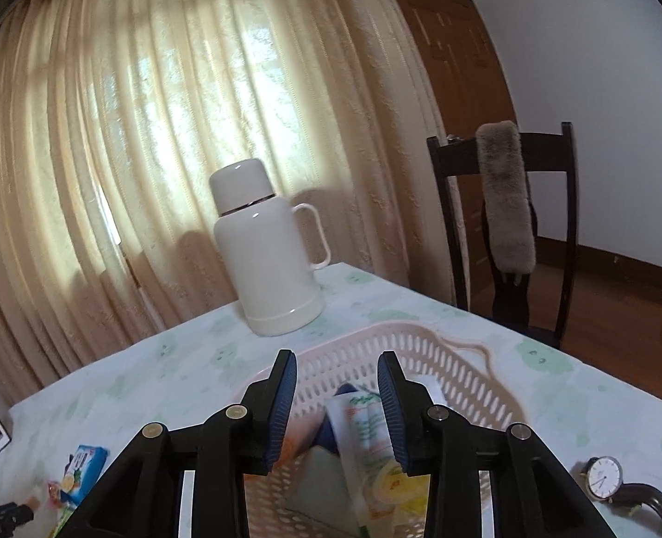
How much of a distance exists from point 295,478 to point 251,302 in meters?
0.278

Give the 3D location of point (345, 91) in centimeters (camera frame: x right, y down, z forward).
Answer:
(5.0, -66.2, 91.5)

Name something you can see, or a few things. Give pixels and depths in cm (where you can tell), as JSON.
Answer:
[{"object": "wristwatch", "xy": [612, 479]}, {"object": "green-white packet", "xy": [364, 438], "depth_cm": 15.6}, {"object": "dark chair", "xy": [512, 300], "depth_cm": 66.2}, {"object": "white thermos jug", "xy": [269, 248], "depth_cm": 36.4}, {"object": "pink perforated basket", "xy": [468, 378], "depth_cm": 15.2}]

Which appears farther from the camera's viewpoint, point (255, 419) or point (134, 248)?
point (134, 248)

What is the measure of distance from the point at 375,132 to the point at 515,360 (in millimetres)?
1026

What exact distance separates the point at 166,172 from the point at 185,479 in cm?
87.3

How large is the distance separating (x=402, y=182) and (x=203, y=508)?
1.197 meters

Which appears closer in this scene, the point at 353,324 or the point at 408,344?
the point at 408,344

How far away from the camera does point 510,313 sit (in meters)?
0.676

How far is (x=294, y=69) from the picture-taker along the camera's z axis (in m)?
0.839

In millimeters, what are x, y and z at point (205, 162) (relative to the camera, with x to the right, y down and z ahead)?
(-393, -336, 789)

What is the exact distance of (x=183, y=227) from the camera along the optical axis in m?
0.859

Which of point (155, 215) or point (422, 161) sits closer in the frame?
point (155, 215)

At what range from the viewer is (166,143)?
74.1 cm

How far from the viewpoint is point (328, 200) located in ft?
3.391

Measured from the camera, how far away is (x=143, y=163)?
2.333 feet

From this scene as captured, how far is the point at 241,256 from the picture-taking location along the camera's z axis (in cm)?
36.3

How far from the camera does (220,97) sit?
0.766m
